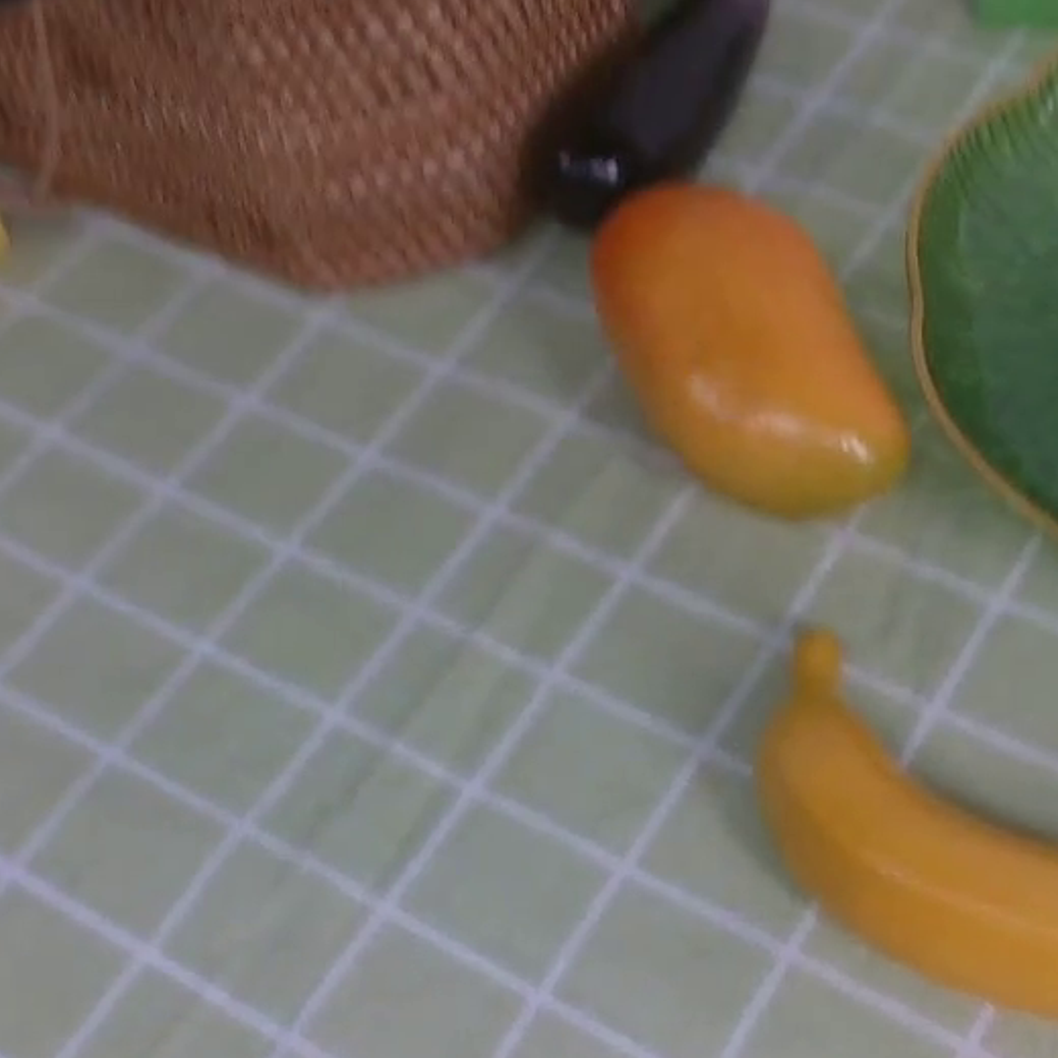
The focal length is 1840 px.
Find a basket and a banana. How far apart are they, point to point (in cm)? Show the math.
Basket: pixel (291, 82), depth ≈ 52.6 cm
Banana: pixel (1050, 930), depth ≈ 41.5 cm
Offset across the image ≈ 29.4 cm
Depth offset = 52.6 - 41.5 = 11.1 cm
Total distance = √(offset across the image² + depth offset²) = √(29.4² + 11.1²) = 31.4 cm
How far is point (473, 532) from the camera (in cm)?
54.4
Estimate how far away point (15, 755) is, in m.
0.512
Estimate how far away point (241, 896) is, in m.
0.479
